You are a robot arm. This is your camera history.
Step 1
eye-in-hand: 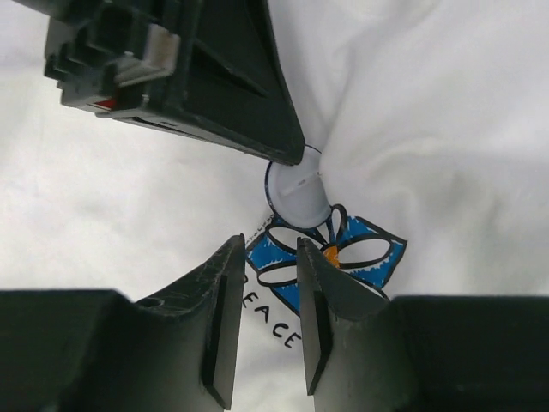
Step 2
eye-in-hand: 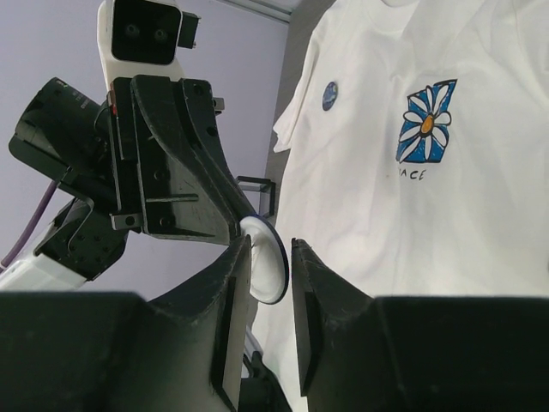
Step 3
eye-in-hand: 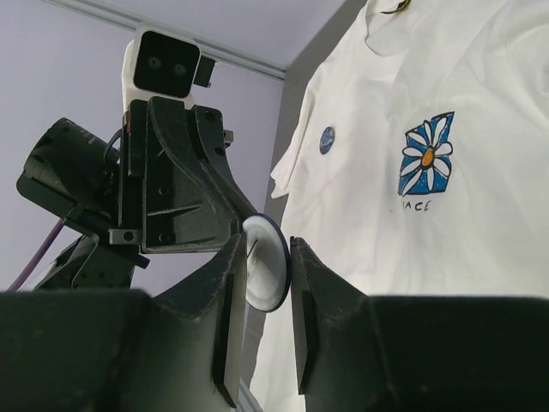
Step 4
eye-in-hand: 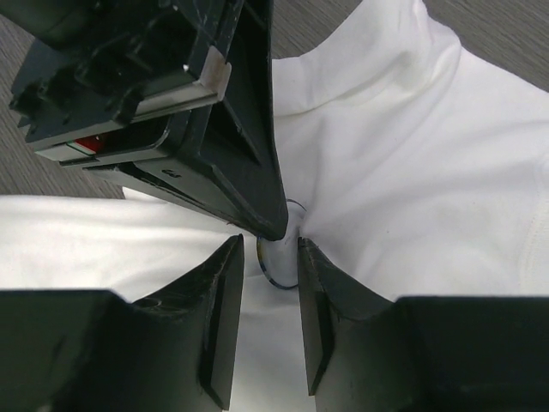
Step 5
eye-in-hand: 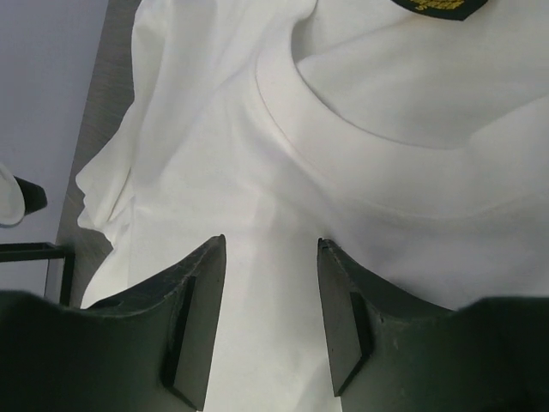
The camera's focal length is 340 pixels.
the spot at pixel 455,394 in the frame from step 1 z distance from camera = 2.9 cm.
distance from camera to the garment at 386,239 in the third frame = 34.8 cm.
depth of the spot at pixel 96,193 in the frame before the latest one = 19.0 cm.
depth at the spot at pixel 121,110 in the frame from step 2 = 20.7 cm.
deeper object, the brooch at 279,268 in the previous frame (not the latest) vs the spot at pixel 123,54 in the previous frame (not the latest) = The brooch at 279,268 in the previous frame (not the latest).
